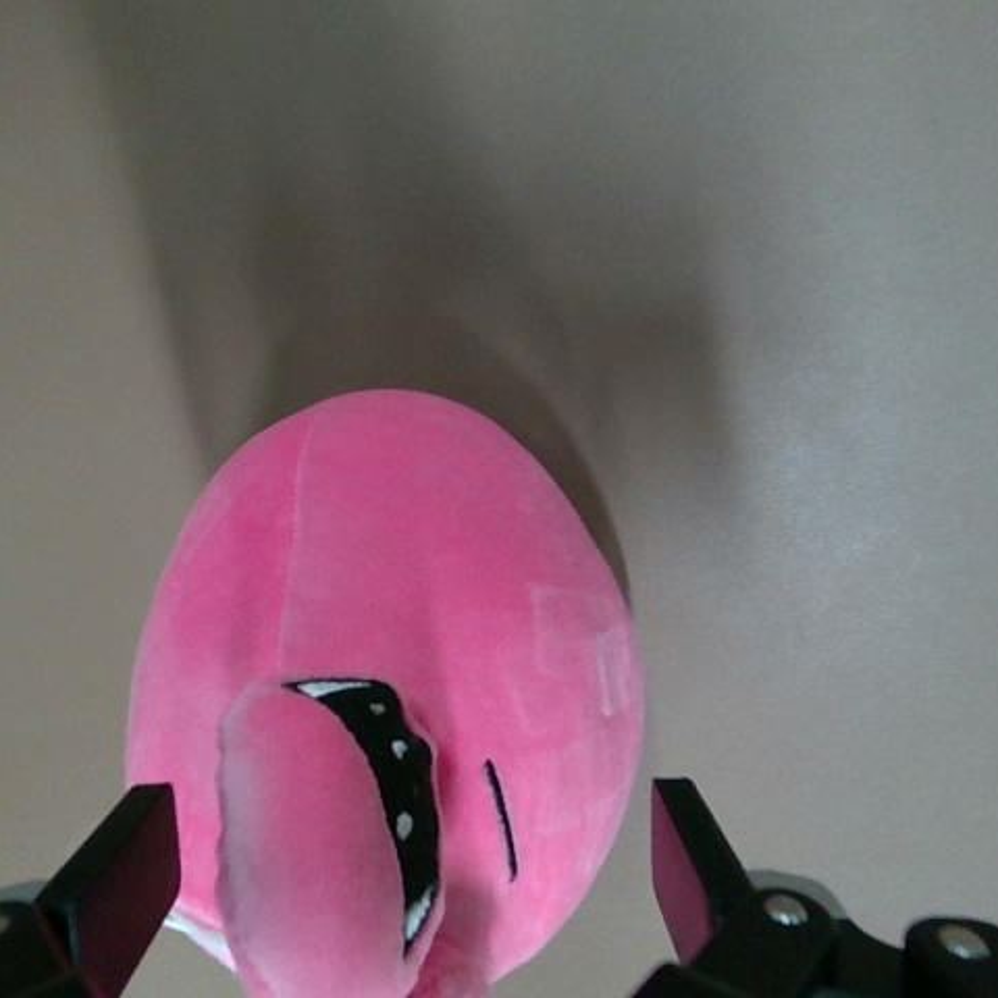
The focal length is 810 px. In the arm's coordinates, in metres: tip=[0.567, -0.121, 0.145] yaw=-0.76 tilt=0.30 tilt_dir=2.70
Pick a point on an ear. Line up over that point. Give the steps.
Ear: pixel (308, 832)
Spot straight below the gripper: (415, 795)
Gap right in the picture ≈ -0.005 m
Gap up in the picture ≈ 0.013 m, ignoring height (the point only appears below the landing spot because of the viewpoint)
Picture right, in the arm's axes = (cos(yaw), sin(yaw)) = (cos(-0.76), sin(-0.76)) = (0.725, -0.689)
Picture up, in the arm's axes = (-sin(yaw), cos(yaw)) = (0.689, 0.725)
Move = gap right × picture right + gap up × picture up = -0.005 × (0.725, -0.689) + 0.013 × (0.689, 0.725) = (0.005, 0.013) m
Goal = tip + move = (0.567, -0.121) + (0.005, 0.013) = (0.572, -0.108) m
Distance to move = √(0.005² + 0.013²) = 0.014 m
Lined up before moving (within 0.02 m)? 0.014 < 0.02, so yes
